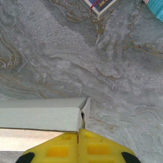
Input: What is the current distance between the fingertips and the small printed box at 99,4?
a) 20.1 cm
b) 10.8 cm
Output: a
